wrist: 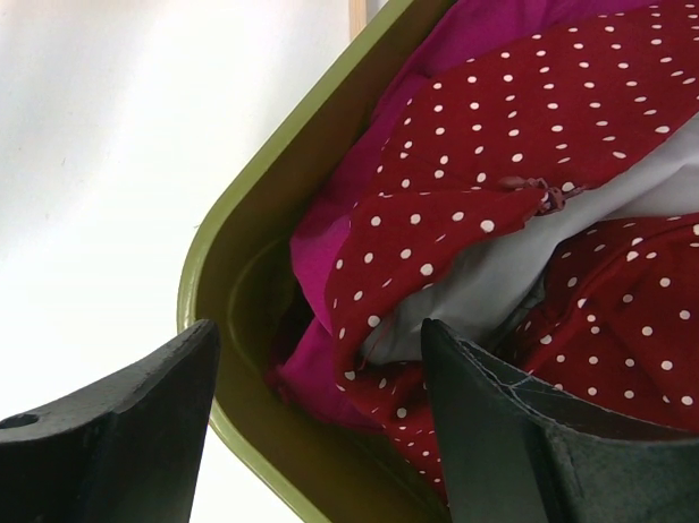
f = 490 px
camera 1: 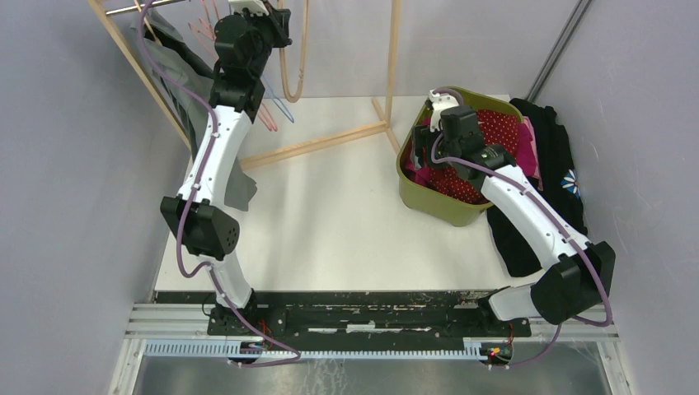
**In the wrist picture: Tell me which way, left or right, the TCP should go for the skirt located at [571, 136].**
Easy: right.

